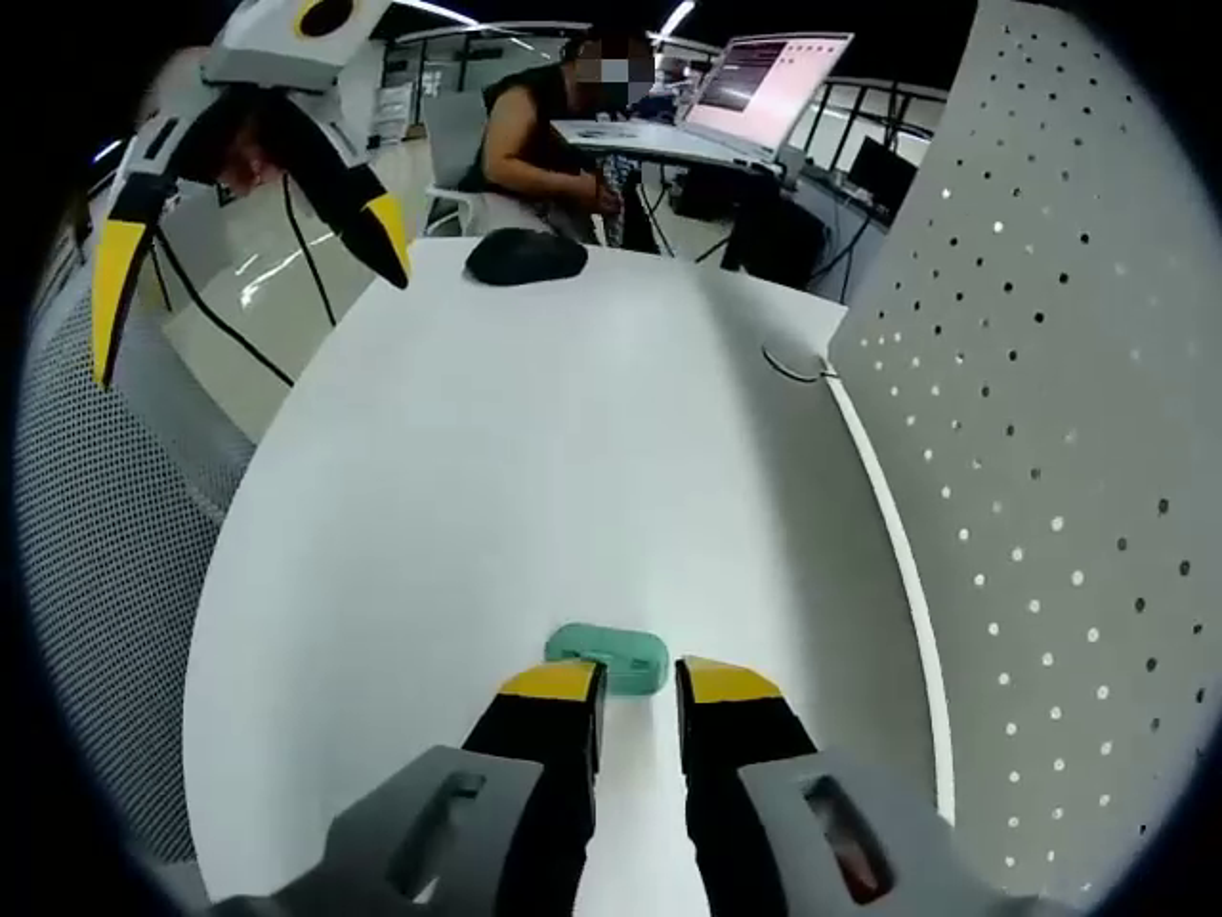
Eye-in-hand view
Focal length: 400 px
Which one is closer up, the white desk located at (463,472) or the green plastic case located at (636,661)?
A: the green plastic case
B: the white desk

A

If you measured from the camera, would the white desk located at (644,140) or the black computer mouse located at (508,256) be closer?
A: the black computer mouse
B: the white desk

A

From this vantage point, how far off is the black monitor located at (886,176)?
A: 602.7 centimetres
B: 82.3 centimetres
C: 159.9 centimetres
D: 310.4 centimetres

C

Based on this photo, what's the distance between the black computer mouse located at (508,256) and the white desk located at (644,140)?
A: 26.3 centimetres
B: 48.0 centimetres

A

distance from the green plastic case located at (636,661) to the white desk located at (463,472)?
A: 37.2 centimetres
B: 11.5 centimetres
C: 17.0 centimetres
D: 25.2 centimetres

B

